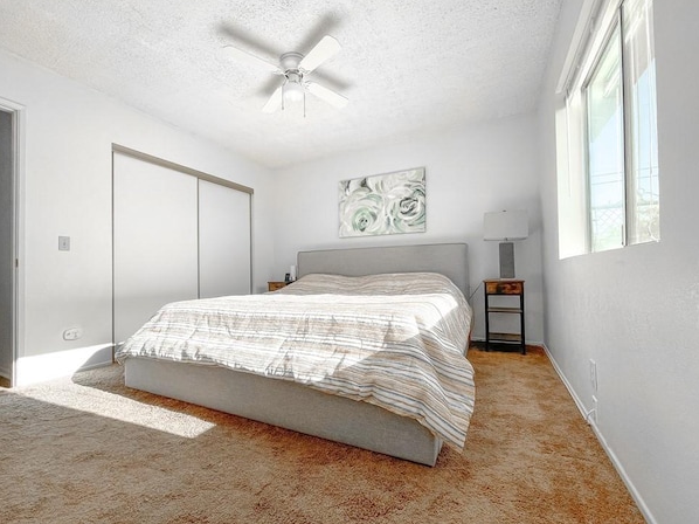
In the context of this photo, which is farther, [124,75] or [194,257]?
[194,257]

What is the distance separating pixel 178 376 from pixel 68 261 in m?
1.62

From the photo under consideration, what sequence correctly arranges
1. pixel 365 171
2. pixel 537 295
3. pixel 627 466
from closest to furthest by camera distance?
1. pixel 627 466
2. pixel 537 295
3. pixel 365 171

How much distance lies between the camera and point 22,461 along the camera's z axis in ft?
4.52

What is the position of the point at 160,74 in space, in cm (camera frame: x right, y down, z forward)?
(-156, -155, 263)

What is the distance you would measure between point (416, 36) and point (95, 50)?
2.36 m

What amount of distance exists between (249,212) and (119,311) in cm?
209

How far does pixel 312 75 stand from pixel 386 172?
1.65 meters

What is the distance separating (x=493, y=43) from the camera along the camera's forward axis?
233 cm

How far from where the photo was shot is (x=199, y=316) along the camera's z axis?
199 centimetres

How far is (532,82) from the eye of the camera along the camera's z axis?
284 cm

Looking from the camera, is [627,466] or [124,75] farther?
[124,75]

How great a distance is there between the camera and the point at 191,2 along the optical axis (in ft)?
6.37

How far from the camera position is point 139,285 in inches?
126

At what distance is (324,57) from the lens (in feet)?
6.93

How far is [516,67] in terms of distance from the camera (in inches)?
103

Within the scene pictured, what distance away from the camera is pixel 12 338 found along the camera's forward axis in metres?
2.37

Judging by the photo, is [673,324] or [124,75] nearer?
[673,324]

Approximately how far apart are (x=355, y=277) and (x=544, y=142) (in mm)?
2287

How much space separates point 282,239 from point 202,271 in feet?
4.35

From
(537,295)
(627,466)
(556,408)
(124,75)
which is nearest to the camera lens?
(627,466)

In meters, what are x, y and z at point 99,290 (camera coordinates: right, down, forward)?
(-2.23, 0.26, 2.84)

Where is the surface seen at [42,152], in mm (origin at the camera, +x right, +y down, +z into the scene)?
(-2423, -863, 2509)
